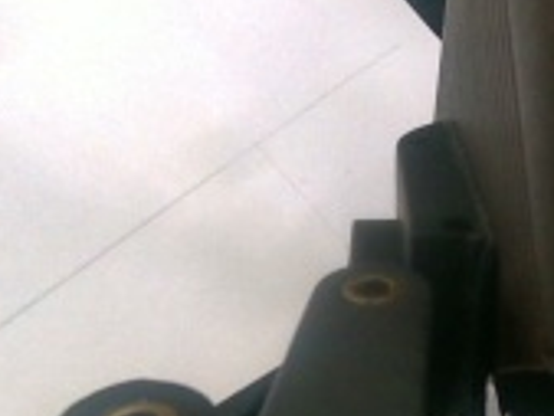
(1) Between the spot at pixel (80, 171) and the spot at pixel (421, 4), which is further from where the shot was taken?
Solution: the spot at pixel (421, 4)
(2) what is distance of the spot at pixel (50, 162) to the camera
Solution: approx. 276 mm
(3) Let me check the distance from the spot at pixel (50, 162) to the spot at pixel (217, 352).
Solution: approx. 90 mm
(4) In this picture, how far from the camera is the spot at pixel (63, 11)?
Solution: approx. 321 mm
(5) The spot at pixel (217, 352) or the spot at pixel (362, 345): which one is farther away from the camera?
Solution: the spot at pixel (217, 352)
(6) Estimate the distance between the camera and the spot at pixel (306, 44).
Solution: approx. 416 mm
